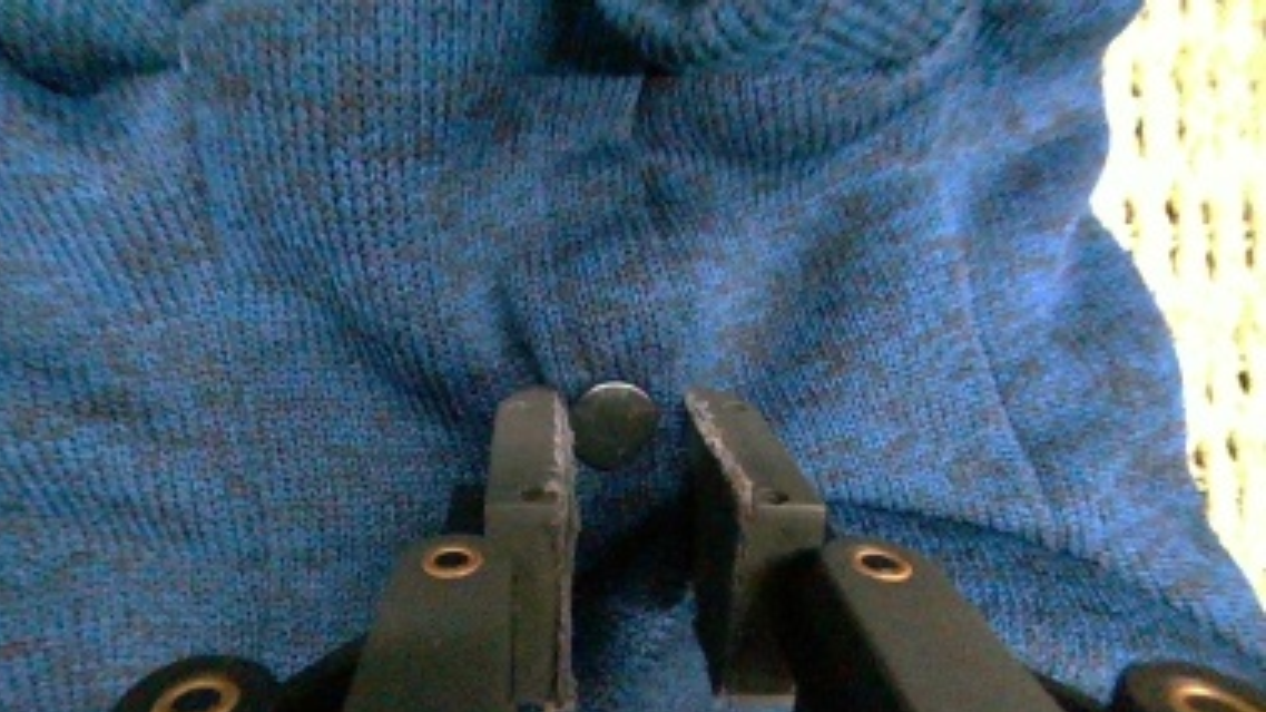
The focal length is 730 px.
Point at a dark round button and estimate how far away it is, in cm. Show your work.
Pixel: (616, 422)
Endpoints: (614, 382), (614, 469)
Size in pixels = 469 − 382 = 87 px
Physical size ≈ 1.2 cm
Depth = focal length × physical size ÷ size in pixels = 730 × 1.2 ÷ 87 = 10.1 cm
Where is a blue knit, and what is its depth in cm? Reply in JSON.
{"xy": [265, 252], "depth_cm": 9.2}
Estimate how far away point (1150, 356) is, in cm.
10.6
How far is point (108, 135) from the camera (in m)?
0.089
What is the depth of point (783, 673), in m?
0.079
